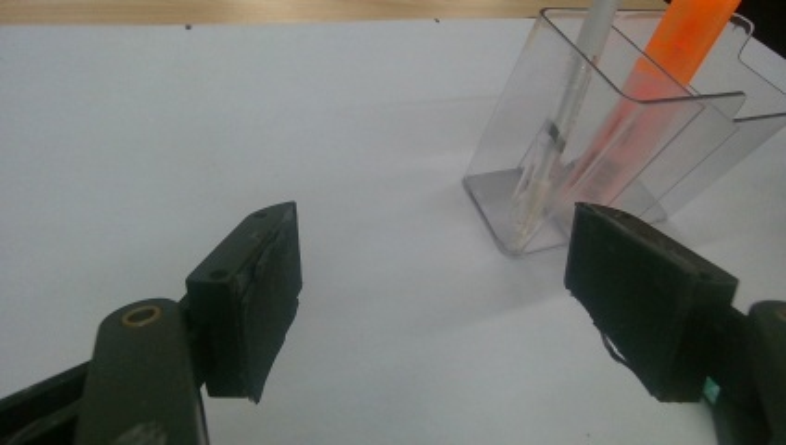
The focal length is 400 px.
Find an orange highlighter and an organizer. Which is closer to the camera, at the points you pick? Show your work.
Orange highlighter: at (694, 21), depth ≈ 17.5 cm
Organizer: at (653, 136), depth ≈ 15.2 cm
Comparison: 15.2 < 17.5
Answer: organizer
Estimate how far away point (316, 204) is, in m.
0.21
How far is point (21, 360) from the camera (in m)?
0.14
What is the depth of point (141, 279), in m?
0.17
